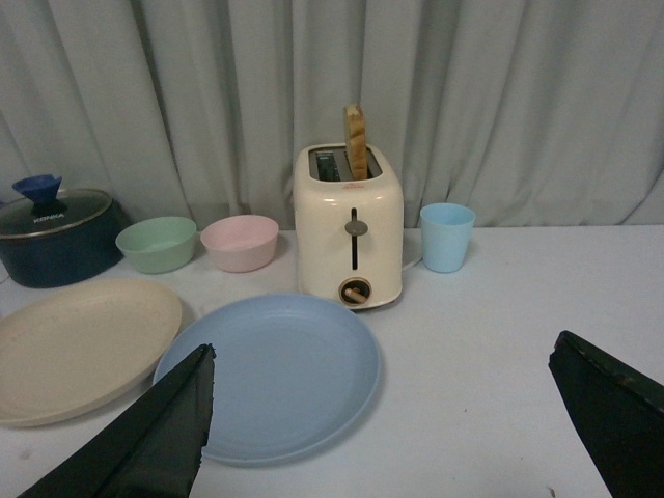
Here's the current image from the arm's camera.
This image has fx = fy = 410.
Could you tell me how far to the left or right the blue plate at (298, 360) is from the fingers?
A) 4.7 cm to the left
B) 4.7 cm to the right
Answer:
A)
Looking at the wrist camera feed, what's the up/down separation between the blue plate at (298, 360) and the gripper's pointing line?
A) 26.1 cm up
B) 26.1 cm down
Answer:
B)
